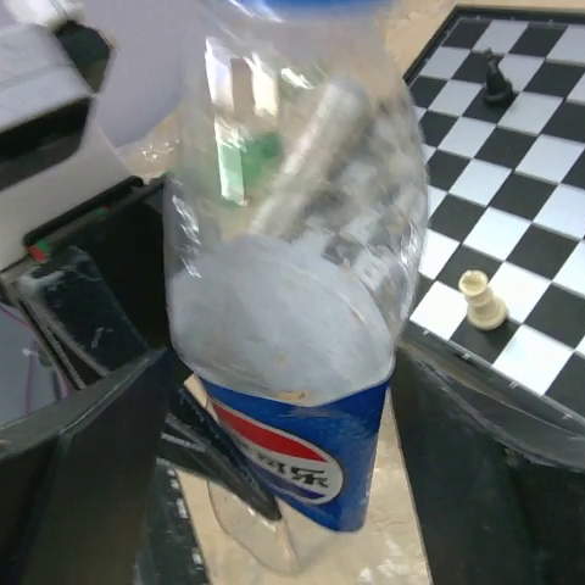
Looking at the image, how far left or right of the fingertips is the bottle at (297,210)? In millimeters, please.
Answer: That's 5 mm to the right.
